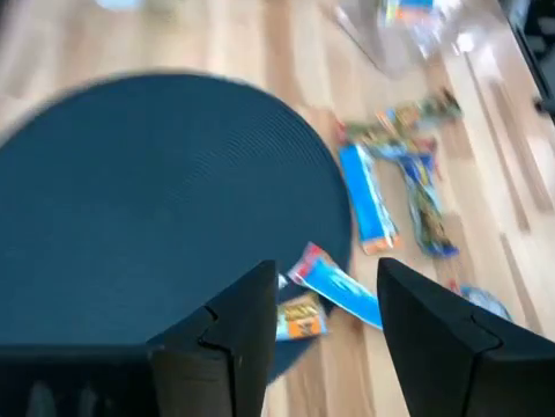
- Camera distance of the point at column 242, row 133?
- 17.3 inches
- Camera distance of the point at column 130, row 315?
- 13.3 inches
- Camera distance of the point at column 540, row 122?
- 19.9 inches
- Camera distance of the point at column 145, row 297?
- 13.7 inches
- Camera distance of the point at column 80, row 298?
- 13.4 inches
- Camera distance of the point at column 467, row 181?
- 17.6 inches
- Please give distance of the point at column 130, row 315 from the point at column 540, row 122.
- 22.5 inches
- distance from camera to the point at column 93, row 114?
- 16.9 inches
